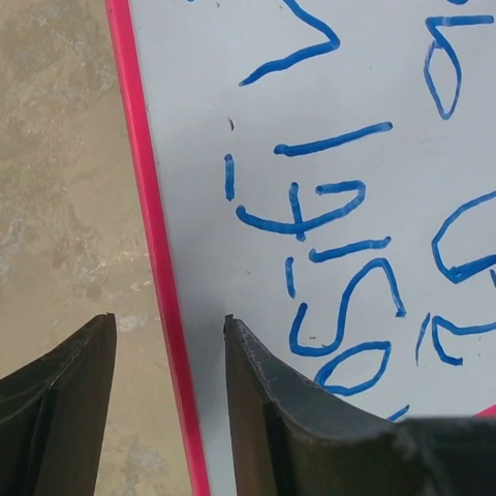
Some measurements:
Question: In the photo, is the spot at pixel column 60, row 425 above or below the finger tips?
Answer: below

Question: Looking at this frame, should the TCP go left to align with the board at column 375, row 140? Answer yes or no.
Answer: no

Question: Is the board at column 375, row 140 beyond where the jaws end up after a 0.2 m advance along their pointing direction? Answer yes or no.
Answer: no

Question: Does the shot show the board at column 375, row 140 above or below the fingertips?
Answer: above

